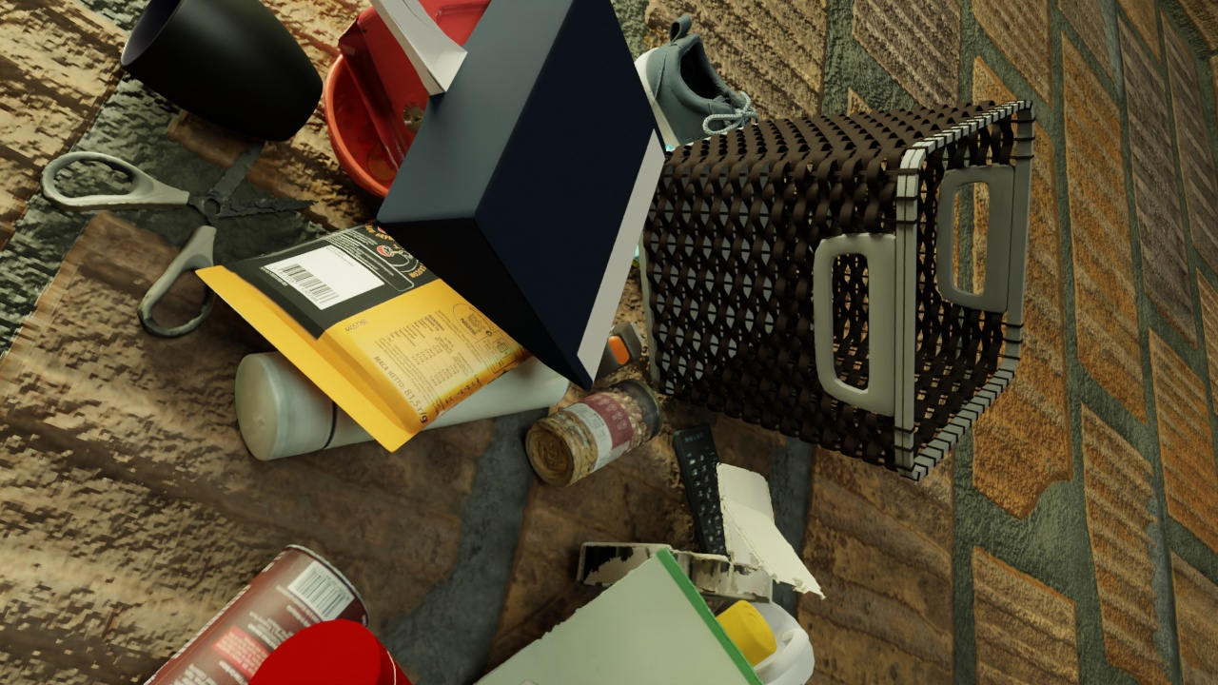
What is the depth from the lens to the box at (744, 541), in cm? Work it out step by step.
Edges: (576, 572), (824, 595)
Physical size across the line of sight: about 19.1 cm
Apparent size = sqrt((824 - 576)^2 + (595 - 572)^2) = 249 px
Focal length: about 870 px
Distance from the camera = focal length * physical size / apparent size = 870 * 19.1 / 249 = 66.7 cm
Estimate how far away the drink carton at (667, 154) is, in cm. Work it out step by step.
Edges: (670, 145), (635, 264)
Physical size across the line of sight: about 11.7 cm
Apparent size = sqrt((670 - 635)^2 + (264 - 145)^2) = 124 px
Distance from the camera = focal length * physical size / apparent size = 870 * 11.7 / 124 = 82.1 cm
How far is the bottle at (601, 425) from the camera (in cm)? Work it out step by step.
Edges: (530, 464), (657, 400)
Physical size across the line of sight: about 11.4 cm
Apparent size = sqrt((657 - 530)^2 + (464 - 400)^2) = 142 px
Distance from the camera = focal length * physical size / apparent size = 870 * 11.4 / 142 = 69.8 cm
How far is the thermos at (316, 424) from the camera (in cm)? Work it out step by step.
Edges: (237, 422), (569, 382)
Physical size across the line of sight: about 22.9 cm
Apparent size = sqrt((569 - 237)^2 + (422 - 382)^2) = 334 px
Distance from the camera = focal length * physical size / apparent size = 870 * 22.9 / 334 = 59.6 cm
